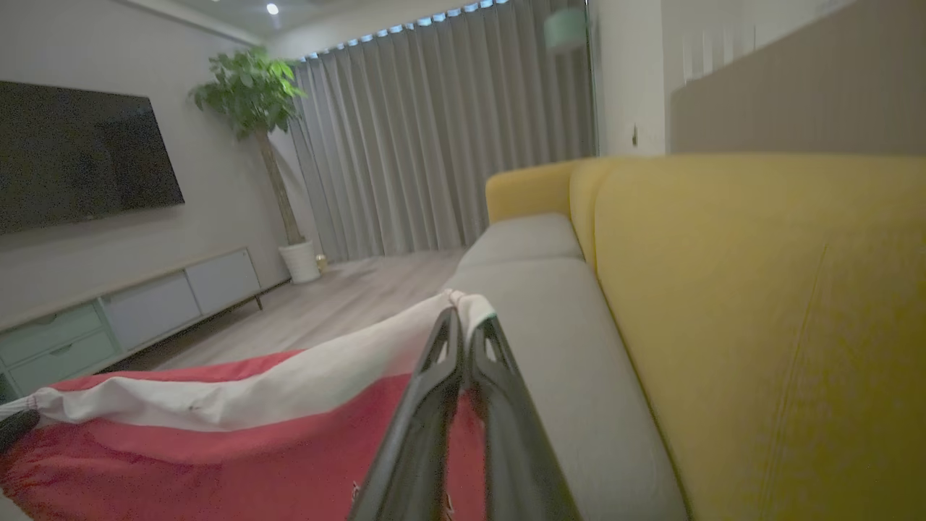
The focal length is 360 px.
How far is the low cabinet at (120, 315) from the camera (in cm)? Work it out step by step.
Actual size ≈ 35.1 cm
Edge pixels: (111, 289), (133, 352)
Size in pixels = √((133 - 111)² + (352 - 289)²) = 67 px
Distance from the camera = focal length × actual size / size in pixels = 360 × 35.1 / 67 = 188.6 cm
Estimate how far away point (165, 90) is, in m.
2.478
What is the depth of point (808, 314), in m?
0.273
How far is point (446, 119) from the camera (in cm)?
343.7
